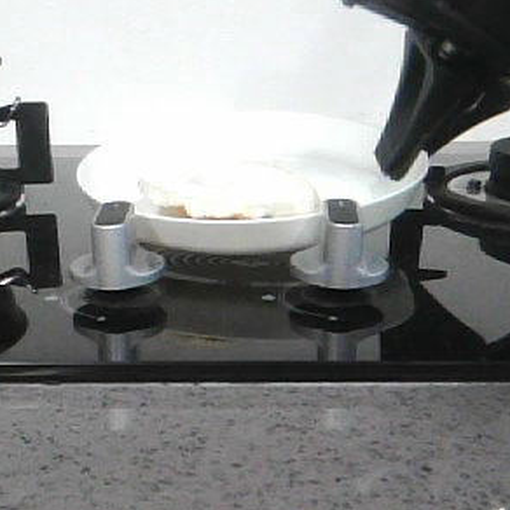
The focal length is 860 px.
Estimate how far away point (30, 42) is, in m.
0.757
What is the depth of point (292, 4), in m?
0.739
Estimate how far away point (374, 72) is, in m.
0.761
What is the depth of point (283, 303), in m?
0.399
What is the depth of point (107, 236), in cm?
34.1
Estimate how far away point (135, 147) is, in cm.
51.1
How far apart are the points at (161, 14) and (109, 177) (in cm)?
32.9
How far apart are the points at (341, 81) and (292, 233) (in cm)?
43.8
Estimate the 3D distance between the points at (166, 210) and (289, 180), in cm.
17.0
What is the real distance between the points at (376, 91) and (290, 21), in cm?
9.7
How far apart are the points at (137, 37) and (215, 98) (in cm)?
8.6
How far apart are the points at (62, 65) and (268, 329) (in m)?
0.477
